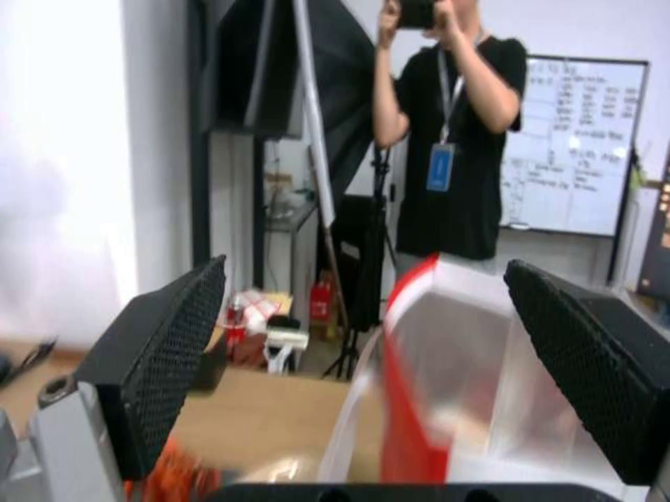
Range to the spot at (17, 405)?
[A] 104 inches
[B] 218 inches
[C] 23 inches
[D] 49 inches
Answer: [C]
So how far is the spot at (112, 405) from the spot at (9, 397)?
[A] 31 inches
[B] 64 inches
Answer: [A]
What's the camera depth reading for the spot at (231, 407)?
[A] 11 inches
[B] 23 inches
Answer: [B]
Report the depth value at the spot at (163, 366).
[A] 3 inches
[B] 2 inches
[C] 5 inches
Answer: [A]
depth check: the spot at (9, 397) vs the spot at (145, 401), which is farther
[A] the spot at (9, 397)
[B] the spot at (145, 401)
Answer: [A]
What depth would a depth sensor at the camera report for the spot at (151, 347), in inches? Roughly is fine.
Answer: 3 inches.
